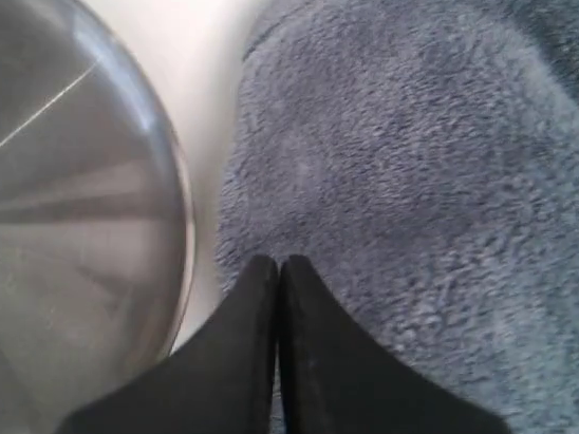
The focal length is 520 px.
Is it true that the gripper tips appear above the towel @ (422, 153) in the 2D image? no
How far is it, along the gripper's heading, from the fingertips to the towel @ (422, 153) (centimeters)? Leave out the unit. 6.4
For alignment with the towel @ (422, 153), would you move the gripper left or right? right
